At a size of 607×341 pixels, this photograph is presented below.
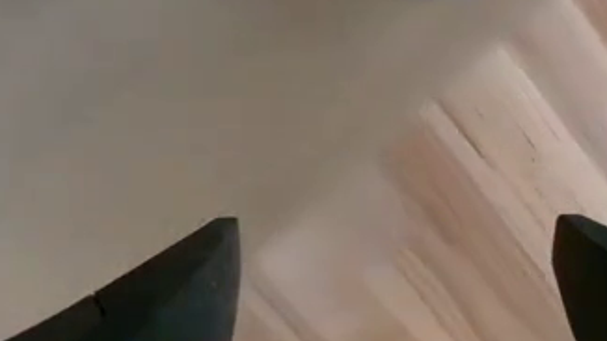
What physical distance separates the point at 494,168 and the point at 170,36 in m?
0.21

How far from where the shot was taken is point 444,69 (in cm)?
15.4

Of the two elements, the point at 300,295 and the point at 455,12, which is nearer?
the point at 455,12

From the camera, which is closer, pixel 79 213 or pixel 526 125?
pixel 79 213

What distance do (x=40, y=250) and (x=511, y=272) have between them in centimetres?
24.7

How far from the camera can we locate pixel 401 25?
15.1 centimetres

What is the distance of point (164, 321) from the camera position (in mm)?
74

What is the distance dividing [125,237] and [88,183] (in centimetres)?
1.6

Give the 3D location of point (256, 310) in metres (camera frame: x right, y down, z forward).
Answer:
(-0.023, 0.070, 0.310)

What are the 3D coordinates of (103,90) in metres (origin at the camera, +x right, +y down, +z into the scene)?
(-0.048, -0.019, 0.149)

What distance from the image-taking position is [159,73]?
0.15 m

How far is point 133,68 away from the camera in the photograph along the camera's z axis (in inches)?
5.84

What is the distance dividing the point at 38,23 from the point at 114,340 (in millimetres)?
104

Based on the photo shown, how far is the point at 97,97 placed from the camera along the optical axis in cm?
14.9

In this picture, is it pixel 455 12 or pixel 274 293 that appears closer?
pixel 455 12

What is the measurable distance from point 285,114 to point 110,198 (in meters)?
0.05

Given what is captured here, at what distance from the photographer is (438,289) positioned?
1.046 ft

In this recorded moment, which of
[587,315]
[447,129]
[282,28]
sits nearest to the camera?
[587,315]

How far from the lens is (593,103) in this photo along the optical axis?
31.0 centimetres

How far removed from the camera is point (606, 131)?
0.31m

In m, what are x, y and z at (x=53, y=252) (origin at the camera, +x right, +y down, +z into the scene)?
(-0.061, 0.020, 0.155)

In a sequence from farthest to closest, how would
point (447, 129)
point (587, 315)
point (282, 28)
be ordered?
point (447, 129) > point (282, 28) > point (587, 315)

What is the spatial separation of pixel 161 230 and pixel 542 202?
0.756 feet
